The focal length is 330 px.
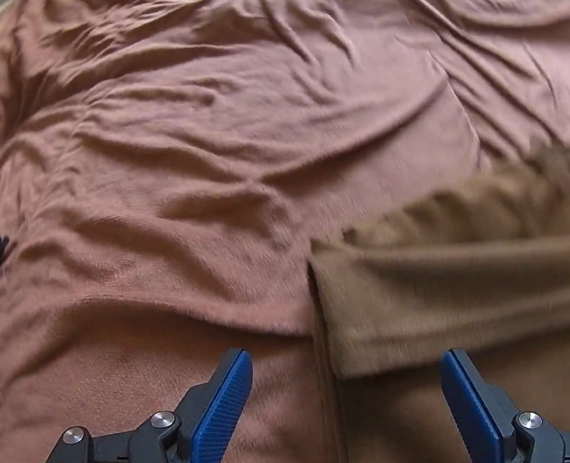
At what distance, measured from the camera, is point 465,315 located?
13.2cm

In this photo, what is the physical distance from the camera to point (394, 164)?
0.687ft

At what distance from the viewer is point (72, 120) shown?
1.066 feet

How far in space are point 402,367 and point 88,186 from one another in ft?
0.892

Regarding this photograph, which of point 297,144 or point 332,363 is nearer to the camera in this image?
point 332,363

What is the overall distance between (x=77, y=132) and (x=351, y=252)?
0.329 meters

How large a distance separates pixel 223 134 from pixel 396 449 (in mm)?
237

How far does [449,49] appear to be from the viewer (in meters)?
0.282

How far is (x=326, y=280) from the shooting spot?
0.478ft

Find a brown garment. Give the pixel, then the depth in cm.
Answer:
(531,376), 11.9 cm

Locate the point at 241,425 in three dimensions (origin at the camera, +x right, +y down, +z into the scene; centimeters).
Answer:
(-2.4, 9.1, 14.0)

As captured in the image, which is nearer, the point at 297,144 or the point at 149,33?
the point at 297,144

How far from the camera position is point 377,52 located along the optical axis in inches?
11.41

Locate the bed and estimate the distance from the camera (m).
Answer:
[233, 132], 0.249 m

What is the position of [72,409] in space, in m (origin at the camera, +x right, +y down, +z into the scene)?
(-0.138, 0.102, 0.154)

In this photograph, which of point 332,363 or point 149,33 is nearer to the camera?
point 332,363

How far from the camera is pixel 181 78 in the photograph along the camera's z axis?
1.031 feet

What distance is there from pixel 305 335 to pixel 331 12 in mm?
361

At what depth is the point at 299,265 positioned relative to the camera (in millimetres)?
178
